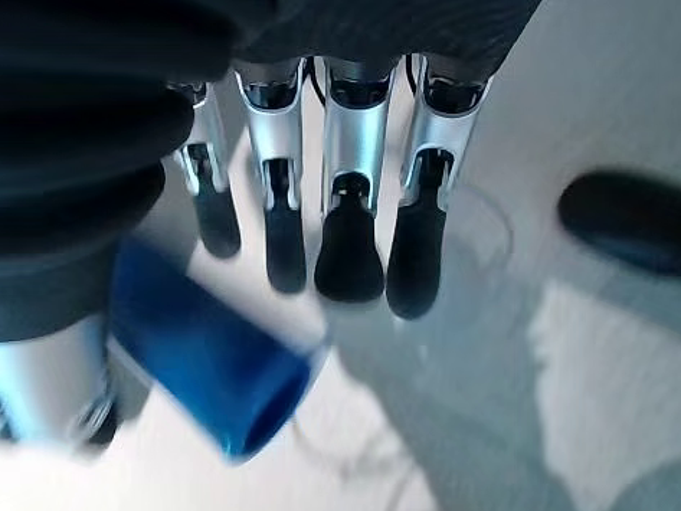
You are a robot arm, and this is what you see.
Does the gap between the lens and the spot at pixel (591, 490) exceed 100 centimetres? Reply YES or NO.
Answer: NO
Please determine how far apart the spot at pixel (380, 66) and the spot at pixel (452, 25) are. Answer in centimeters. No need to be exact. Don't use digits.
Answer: two centimetres
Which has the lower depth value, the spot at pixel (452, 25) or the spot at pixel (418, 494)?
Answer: the spot at pixel (452, 25)
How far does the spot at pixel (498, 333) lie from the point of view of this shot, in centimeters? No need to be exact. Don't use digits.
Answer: fifty-three centimetres
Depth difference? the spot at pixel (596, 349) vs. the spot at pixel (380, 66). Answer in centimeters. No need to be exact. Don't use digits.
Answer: forty centimetres
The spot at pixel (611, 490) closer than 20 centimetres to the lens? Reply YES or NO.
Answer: NO
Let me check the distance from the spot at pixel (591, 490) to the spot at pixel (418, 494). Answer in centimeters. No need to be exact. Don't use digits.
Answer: eighteen centimetres
